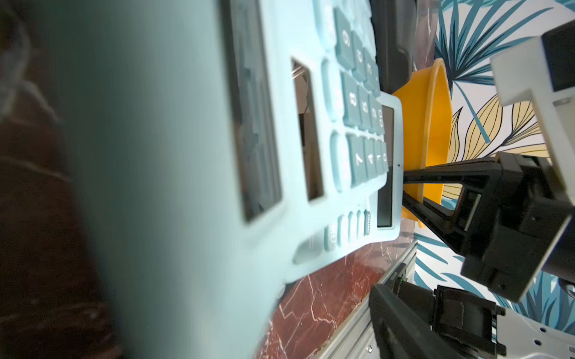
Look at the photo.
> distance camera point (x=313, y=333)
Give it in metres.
Looks like 0.190 m.
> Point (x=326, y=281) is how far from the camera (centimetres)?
I'd say 19.9 cm.
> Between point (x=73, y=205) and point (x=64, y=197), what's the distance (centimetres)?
0.3 cm
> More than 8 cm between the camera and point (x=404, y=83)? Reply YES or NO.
YES
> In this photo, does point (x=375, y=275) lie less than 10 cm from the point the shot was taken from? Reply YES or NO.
NO
